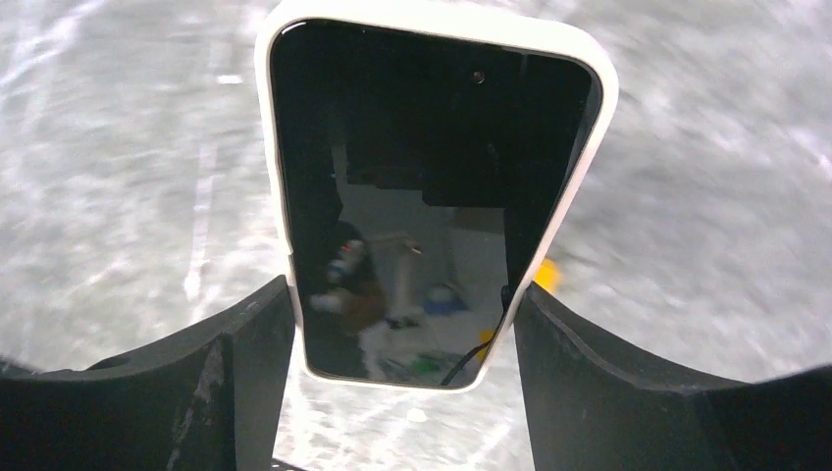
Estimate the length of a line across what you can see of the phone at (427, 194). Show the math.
Physical size ≈ 7.4 cm
Opposite edges: (271, 184), (569, 204)
Size in the image = sqrt((569 - 271)^2 + (204 - 184)^2) = 299 px
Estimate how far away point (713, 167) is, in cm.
22.0
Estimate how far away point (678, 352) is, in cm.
24.0
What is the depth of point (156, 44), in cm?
26.5
